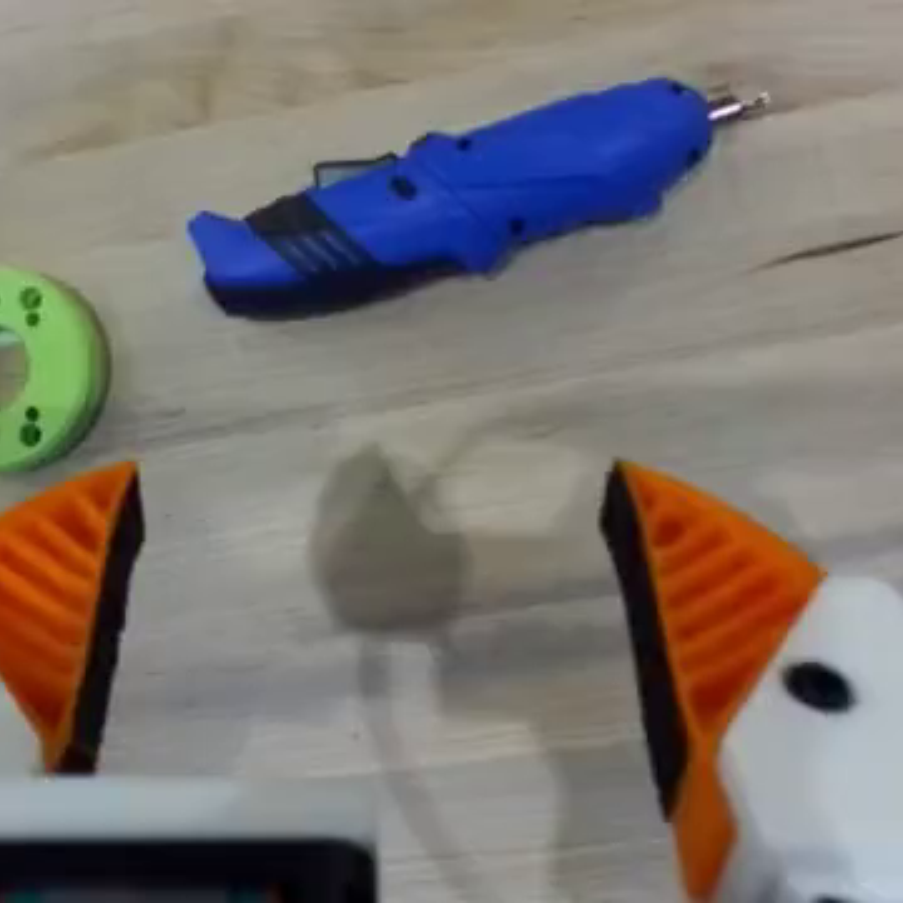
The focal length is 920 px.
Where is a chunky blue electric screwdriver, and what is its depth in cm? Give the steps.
Location: (427, 214)
Edge pixels: (207, 270), (711, 135)
Apparent size = sqrt((711 - 207)**2 + (270 - 135)**2) = 522 px
Physical size ~ 19.6 cm
Distance from the camera = focal length * physical size / apparent size = 920 * 19.6 / 522 = 34.5 cm
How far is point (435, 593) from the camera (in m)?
0.38
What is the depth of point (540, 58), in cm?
38.6
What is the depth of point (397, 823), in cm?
37.5
